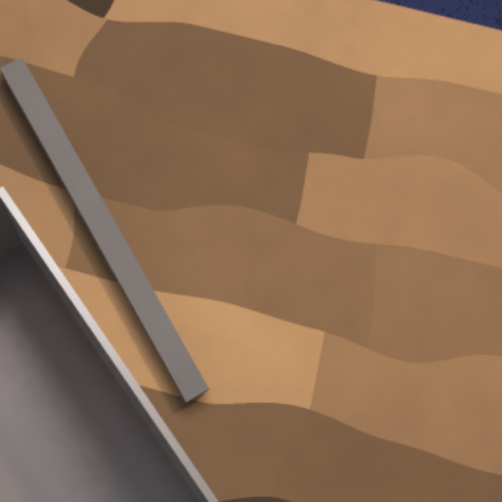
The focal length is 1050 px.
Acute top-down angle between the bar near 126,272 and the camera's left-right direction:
60°
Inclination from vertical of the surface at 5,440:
90°
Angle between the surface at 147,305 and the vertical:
90°
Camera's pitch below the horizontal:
77°
